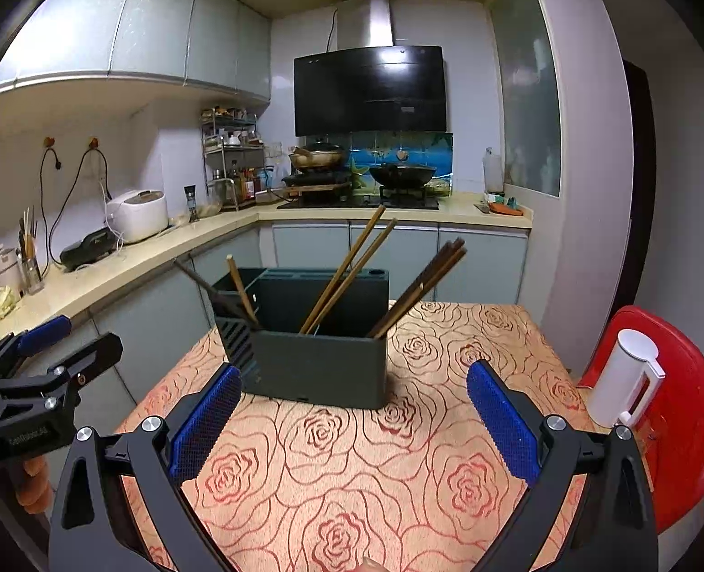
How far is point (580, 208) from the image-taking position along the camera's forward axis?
0.635m

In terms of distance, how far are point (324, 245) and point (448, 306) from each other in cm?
74.9

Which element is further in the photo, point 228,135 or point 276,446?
point 228,135

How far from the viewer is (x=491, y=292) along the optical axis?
1108mm

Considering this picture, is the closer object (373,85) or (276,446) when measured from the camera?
(276,446)

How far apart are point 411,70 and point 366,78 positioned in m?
0.249

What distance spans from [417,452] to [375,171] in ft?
3.899

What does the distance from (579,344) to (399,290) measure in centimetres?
81.0

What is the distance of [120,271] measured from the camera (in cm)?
58.1

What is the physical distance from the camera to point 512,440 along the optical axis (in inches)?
2.71

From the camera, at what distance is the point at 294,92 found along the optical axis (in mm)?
1328

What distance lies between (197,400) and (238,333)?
25.1cm

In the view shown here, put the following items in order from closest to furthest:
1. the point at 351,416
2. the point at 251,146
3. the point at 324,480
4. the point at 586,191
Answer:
the point at 324,480 → the point at 351,416 → the point at 586,191 → the point at 251,146

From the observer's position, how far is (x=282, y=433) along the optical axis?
30.1 cm

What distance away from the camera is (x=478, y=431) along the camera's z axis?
0.931 feet

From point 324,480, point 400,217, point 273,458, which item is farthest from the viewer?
point 400,217

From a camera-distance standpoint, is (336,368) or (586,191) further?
(586,191)

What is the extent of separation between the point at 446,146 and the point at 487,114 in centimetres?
32.9

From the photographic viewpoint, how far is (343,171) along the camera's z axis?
1.353 metres

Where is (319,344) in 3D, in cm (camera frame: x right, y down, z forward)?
(-3.5, 6.4, 30.0)

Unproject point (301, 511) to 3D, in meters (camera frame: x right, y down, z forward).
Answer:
(-0.050, 0.221, 0.206)

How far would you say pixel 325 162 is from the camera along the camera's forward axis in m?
1.260

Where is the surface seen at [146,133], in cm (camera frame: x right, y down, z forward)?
(-100.5, -74.2, 94.3)
